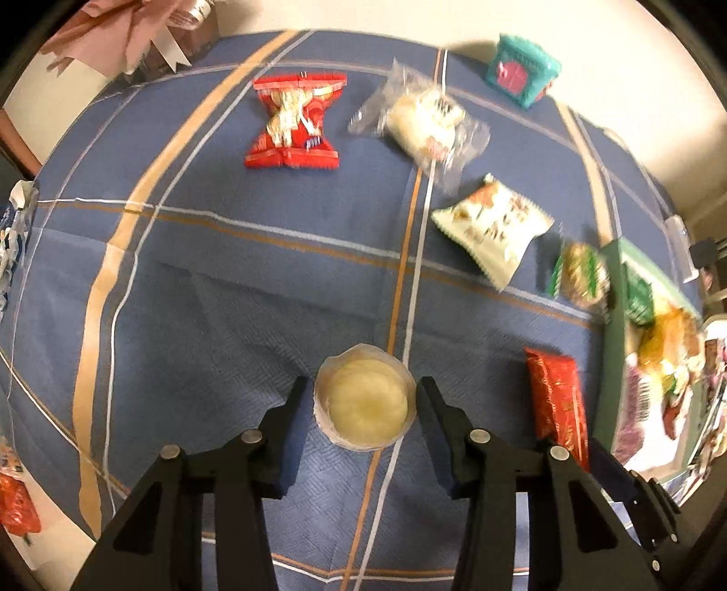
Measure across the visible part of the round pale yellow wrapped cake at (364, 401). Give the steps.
Actual size: about 4.8 cm
Opposite edges: (364, 343), (364, 451)
Size in the image = 451 - 343 = 108 px
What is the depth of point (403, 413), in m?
0.109
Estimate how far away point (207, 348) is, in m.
0.149
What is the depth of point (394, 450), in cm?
14.5
